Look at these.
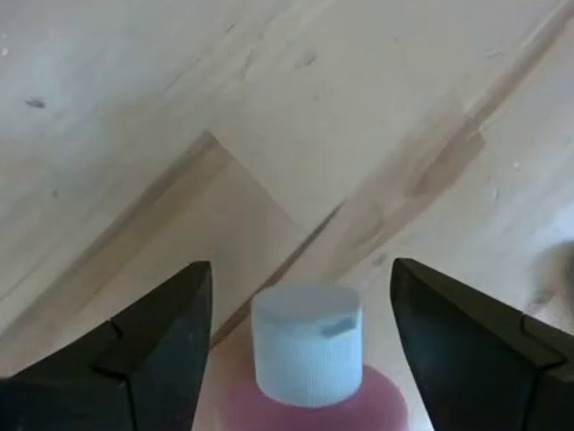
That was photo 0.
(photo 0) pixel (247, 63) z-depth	4.9 inches
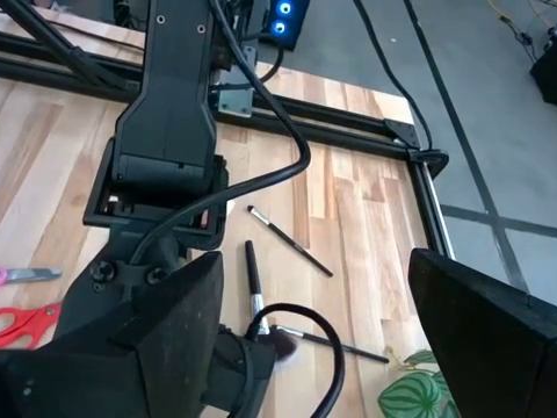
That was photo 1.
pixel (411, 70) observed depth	103.9 inches
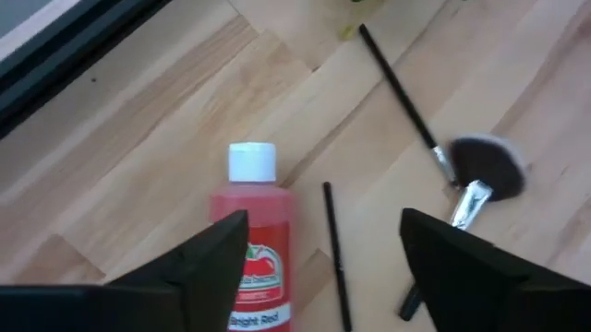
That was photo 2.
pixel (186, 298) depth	2.5 inches
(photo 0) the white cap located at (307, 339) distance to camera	4.1 inches
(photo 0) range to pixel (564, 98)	6.2 inches
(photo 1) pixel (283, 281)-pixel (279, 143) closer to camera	pixel (283, 281)
